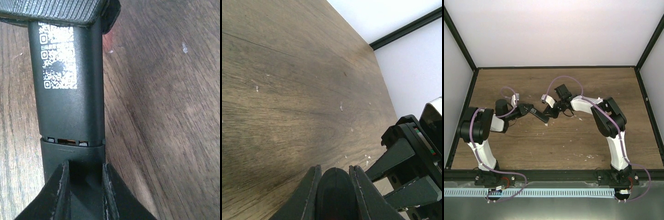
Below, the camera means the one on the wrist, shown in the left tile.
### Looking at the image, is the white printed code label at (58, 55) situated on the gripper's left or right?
left

